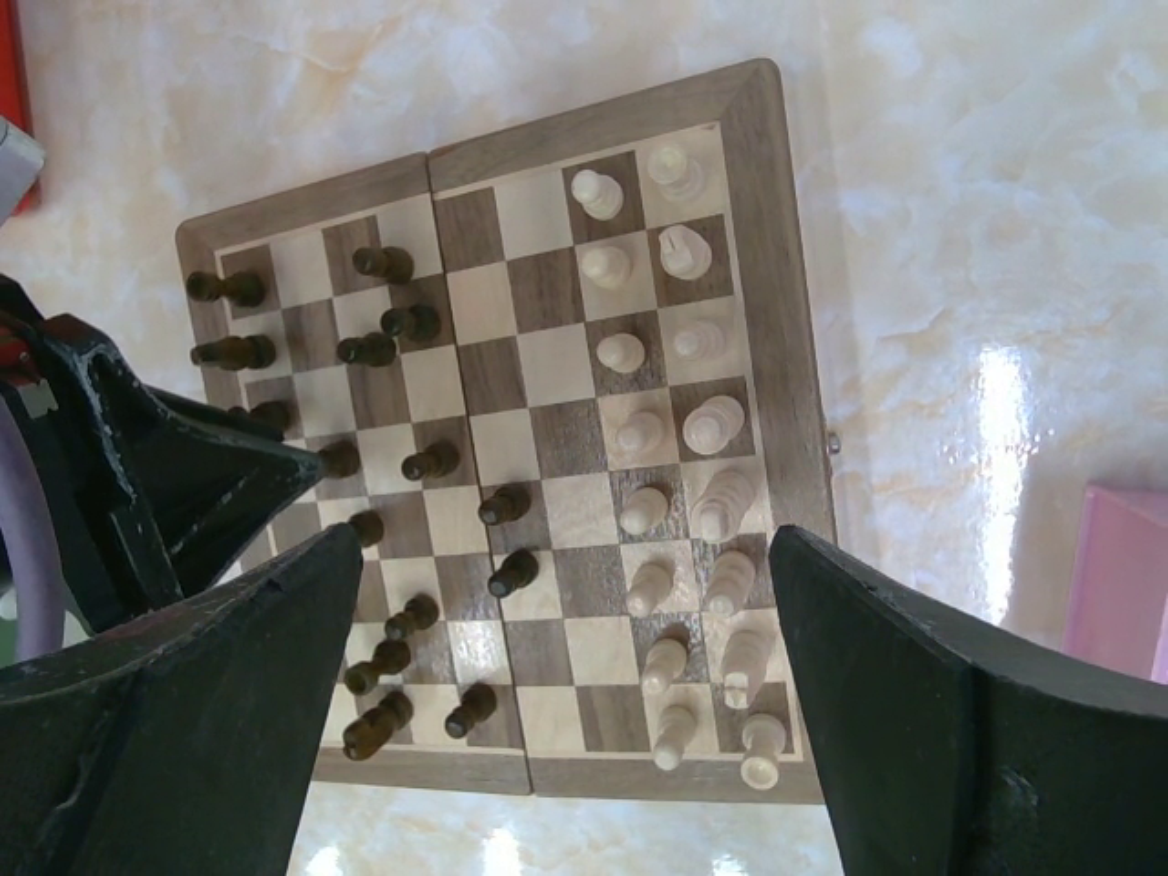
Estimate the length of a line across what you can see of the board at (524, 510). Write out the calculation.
Actual size ≈ 28.7 cm
Edge pixels: (476, 139), (562, 794)
Apparent size = √((562 - 476)² + (794 - 139)²) = 661 px
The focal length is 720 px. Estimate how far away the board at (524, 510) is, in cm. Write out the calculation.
Depth = focal length × actual size / apparent size = 720 × 28.7 / 661 = 31.3 cm
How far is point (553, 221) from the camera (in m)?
0.29
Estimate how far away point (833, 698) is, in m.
0.12
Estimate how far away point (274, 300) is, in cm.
33.4
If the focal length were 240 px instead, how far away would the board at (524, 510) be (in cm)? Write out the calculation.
Depth = focal length × actual size / apparent size = 240 × 28.7 / 661 = 10.4 cm
